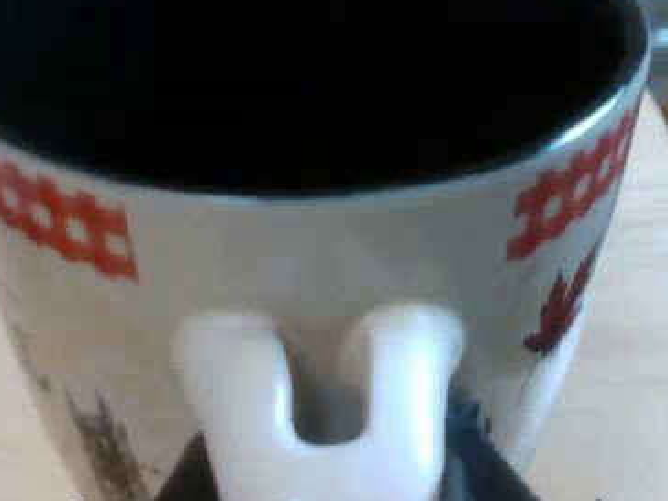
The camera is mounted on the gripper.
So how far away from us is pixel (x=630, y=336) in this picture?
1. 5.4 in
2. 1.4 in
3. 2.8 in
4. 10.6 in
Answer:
4.
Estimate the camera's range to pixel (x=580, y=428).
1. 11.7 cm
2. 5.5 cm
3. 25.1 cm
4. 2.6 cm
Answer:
3.
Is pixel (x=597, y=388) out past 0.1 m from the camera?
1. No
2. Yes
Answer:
2.
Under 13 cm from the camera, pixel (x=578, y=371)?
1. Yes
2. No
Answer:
2.
